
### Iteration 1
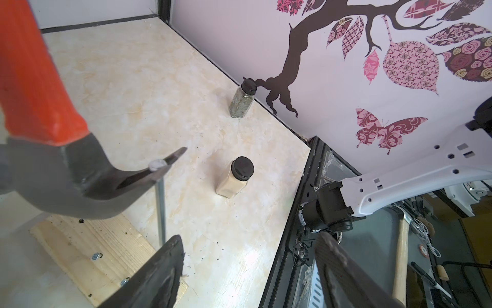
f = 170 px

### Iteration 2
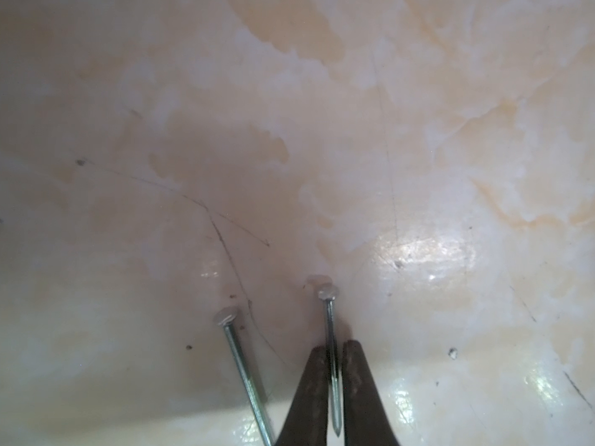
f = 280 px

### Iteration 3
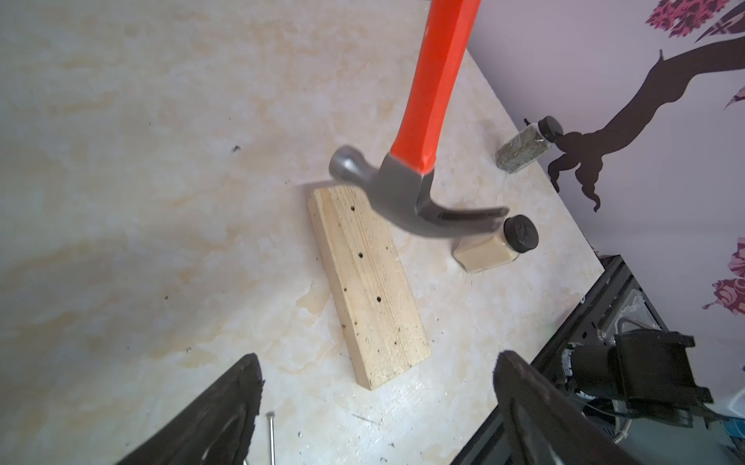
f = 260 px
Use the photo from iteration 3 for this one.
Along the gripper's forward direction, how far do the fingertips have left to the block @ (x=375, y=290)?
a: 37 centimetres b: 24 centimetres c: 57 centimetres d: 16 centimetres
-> d
